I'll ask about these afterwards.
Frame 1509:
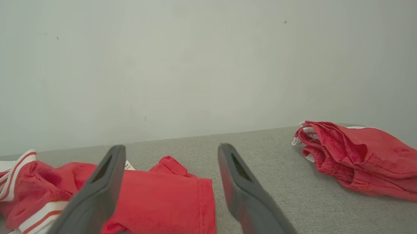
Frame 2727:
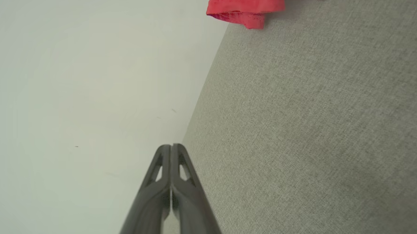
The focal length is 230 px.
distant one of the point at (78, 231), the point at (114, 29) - the point at (78, 231)
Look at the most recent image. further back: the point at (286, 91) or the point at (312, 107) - the point at (286, 91)
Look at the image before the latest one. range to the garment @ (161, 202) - 10 in
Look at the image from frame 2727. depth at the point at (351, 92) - 7 in
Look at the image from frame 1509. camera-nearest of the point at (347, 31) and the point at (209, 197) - the point at (209, 197)
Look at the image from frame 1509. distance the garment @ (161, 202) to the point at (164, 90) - 16 in
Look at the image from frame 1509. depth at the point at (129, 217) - 9 in
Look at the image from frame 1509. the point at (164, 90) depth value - 25 in
